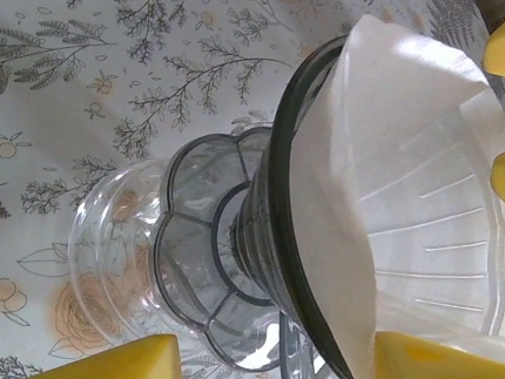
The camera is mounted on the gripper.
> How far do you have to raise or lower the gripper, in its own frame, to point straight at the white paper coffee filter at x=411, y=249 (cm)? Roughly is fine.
down by 2 centimeters
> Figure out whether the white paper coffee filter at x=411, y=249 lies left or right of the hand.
right
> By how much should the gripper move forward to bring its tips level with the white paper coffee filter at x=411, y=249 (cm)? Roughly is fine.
7 centimeters
